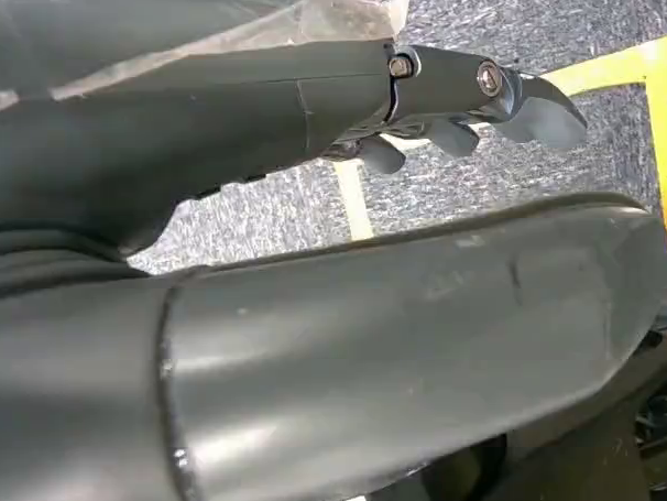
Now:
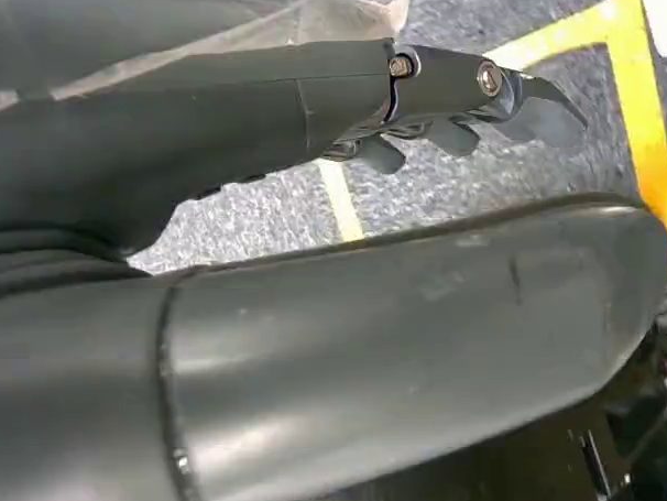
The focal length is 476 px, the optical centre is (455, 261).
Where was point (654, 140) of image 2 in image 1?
out of view
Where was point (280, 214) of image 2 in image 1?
[294, 222]
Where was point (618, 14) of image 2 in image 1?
[659, 56]
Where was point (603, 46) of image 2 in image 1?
[641, 87]
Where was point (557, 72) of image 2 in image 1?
[591, 108]
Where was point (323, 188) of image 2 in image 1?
[340, 201]
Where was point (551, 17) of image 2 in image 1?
[591, 52]
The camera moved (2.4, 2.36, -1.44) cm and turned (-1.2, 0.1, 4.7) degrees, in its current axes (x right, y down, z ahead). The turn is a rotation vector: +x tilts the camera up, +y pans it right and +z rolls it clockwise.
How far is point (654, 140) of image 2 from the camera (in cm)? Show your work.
Match in image 1: out of view, so can't triangulate
Estimated depth ≈ 59.8 cm
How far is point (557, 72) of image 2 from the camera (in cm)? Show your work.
Match in image 1: (591, 108)
Lens distortion: small
Corrected for the turn = (591, 108) rotated by (1.2, -0.1, -4.7) degrees = (578, 86)
Shift in x = 578 − 557 = 21 px
Pixels from centre = 578 − 455 = 123 px
Depth = (focal length × move right − pixels from centre × move ahead) / shift = (476 × 2.4 − 123 × (-1.44)) / 21 = (1142.4 − (-177.12)) / 21 = 1319.52 / 21 = 62.8 cm
